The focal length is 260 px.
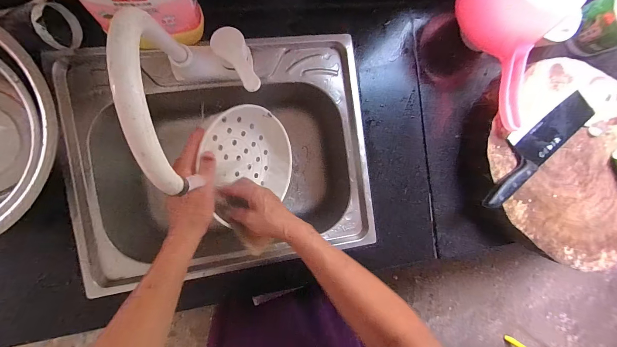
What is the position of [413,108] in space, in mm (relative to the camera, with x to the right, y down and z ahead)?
(216, -133, 545)

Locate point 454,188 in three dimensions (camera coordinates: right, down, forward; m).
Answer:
(0.307, 0.031, 0.558)

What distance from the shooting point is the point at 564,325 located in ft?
4.603

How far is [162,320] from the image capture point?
1.052 ft

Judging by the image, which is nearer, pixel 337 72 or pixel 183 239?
pixel 183 239

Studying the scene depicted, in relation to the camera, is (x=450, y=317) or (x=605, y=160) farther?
(x=450, y=317)

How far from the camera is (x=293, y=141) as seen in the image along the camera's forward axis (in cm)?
68.5

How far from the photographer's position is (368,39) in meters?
0.534

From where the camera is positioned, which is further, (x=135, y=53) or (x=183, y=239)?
(x=183, y=239)

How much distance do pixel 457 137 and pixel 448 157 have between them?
0.147 feet

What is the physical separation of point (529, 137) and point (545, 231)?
18.3 cm

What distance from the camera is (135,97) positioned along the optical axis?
20.5cm

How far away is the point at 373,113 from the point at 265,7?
27.6 cm

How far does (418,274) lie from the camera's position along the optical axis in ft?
4.438

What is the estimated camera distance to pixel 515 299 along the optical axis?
4.511 feet

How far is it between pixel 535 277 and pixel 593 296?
0.263 metres

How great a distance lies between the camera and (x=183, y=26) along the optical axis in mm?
403

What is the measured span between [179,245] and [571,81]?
2.387 ft

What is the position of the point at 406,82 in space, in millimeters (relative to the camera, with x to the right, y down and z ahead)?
(202, -187, 543)

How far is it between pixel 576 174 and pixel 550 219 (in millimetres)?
103

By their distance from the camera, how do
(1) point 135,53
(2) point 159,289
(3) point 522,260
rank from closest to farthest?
1. (1) point 135,53
2. (2) point 159,289
3. (3) point 522,260

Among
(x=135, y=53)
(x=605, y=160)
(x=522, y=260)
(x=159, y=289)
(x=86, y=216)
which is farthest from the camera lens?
(x=522, y=260)

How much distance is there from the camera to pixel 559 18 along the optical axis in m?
0.415
